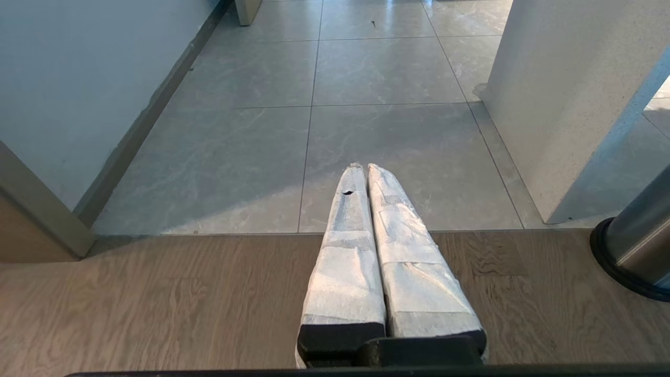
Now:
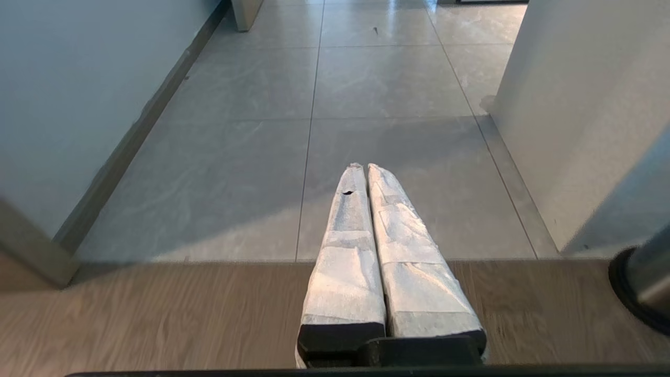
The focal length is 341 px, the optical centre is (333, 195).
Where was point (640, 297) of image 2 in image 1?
[618, 261]
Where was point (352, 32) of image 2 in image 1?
[350, 25]
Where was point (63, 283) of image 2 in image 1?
[81, 254]
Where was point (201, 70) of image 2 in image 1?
[205, 62]
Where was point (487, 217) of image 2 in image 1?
[478, 193]
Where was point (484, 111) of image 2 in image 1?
[477, 97]
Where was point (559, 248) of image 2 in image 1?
[544, 219]
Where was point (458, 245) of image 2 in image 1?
[450, 218]
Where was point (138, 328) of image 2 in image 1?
[153, 293]
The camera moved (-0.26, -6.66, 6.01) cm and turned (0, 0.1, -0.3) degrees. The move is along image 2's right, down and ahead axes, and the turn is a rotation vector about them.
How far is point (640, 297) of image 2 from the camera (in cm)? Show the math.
In image 1: (618, 261)
Lens distortion: small
Without the rotation = (618, 261) rotated by (0, -0.1, 0.3) degrees = (617, 262)
Parallax in y = 262 − 297 = -35 px
Pixels from centre = 262 − 195 = 67 px
Depth = (focal length × move down − pixels from centre × move ahead) ÷ parallax = (341 × (-6.66) − 67 × 6.01) ÷ (-35) = (-2271.06 − 402.67) ÷ (-35) = -2673.73 ÷ (-35) = 76.4 cm
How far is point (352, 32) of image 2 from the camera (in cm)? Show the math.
In image 1: (350, 25)
Lens distortion: small
Without the rotation = (350, 25) rotated by (0, -0.1, 0.3) degrees = (350, 25)
Parallax in y = 25 − 32 = -7 px, too small to triangulate
Depth ≈ 187.0 cm
